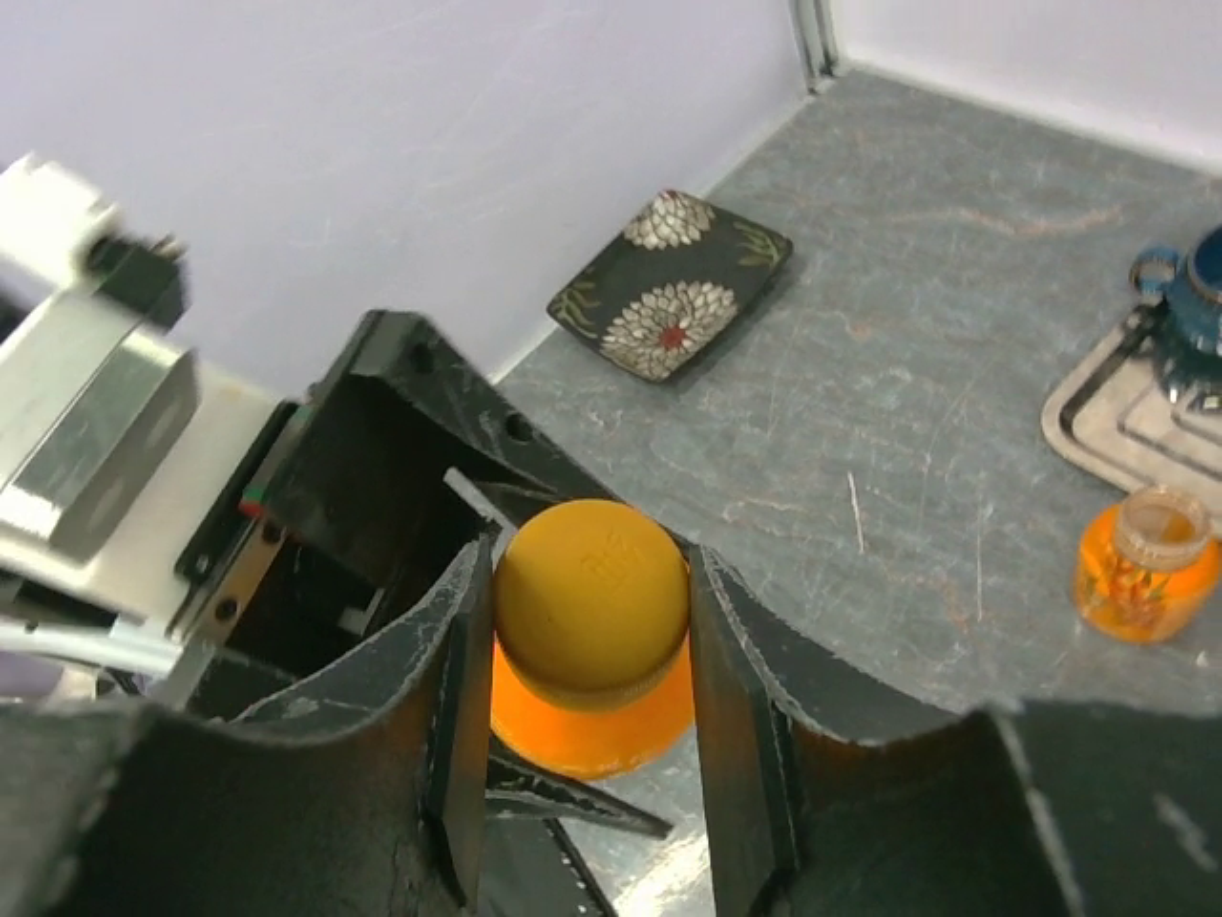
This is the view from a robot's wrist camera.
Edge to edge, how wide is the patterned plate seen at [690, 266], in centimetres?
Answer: 19.5cm.
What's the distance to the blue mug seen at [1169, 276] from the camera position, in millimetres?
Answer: 509mm.
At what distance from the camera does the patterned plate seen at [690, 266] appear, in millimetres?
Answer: 740mm.
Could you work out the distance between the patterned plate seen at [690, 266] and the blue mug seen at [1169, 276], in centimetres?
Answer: 38.8cm.
